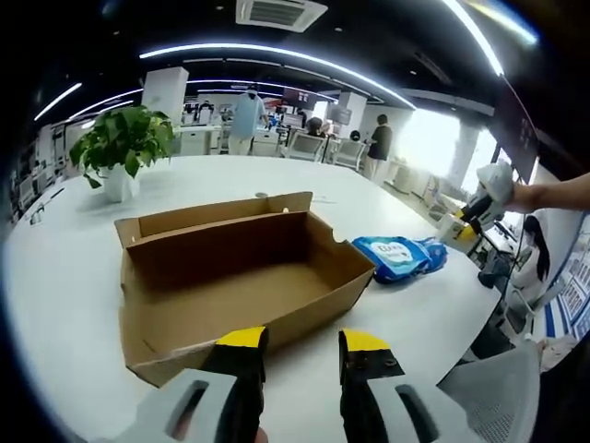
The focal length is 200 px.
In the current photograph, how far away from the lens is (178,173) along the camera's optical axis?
61.8 centimetres

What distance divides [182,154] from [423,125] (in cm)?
523.5

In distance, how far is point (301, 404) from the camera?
0.156 meters

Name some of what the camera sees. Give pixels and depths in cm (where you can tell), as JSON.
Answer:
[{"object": "shoe box", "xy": [235, 277], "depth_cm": 28.8}, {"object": "potted plant", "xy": [124, 148]}, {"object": "large white table", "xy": [74, 277]}]

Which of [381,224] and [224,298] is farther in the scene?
[381,224]

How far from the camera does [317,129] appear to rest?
215.9cm

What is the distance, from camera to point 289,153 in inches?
95.45

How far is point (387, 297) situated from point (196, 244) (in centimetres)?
32.5

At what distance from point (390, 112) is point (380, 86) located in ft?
4.048

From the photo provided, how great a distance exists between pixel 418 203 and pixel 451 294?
421.8cm

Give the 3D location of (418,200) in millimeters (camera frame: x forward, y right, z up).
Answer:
(3987, 2740, 936)

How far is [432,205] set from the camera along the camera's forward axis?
2.082 metres

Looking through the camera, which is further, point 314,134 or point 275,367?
point 314,134

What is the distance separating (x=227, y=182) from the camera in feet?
2.017

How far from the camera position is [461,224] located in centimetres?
30.9

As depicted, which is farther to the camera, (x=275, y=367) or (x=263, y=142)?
(x=263, y=142)

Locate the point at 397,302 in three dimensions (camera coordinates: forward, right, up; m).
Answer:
(0.314, 0.172, -0.114)

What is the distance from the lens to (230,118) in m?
2.475
